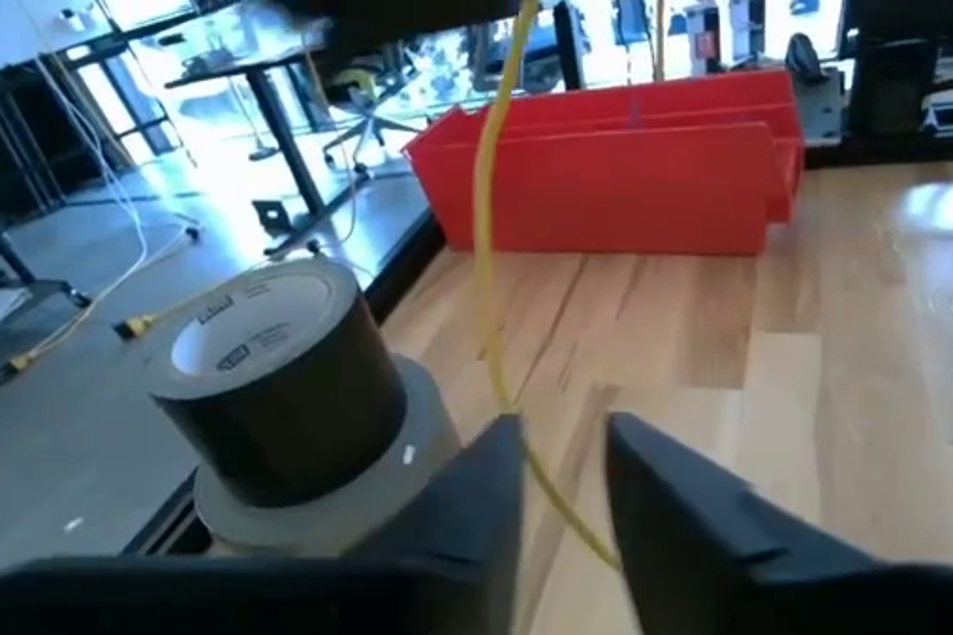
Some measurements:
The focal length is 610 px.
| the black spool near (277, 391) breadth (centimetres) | 9.7 |
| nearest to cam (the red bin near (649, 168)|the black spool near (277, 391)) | black spool |
